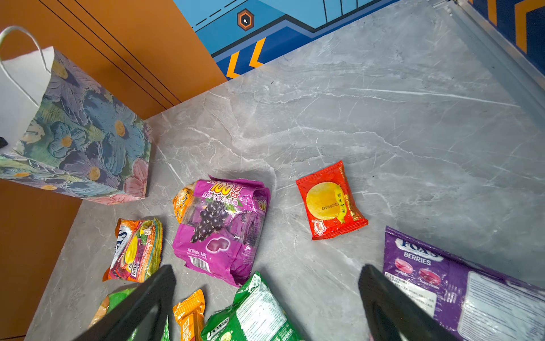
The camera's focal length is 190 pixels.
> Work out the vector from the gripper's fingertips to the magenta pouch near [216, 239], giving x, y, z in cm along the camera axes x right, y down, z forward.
(-8.2, 6.0, 21.6)
